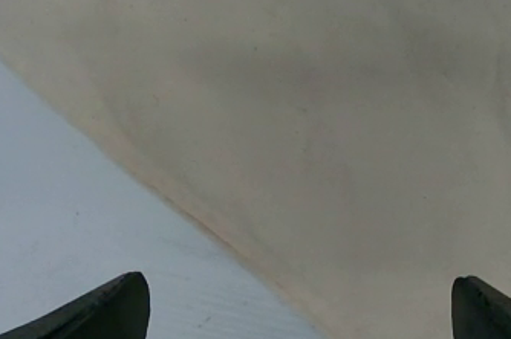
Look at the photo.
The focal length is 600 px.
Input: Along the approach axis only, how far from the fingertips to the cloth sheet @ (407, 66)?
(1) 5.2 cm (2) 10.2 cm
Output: 2
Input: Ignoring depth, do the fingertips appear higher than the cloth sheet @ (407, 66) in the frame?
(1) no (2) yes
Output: 1
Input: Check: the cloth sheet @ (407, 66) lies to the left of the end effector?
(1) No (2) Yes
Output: 1
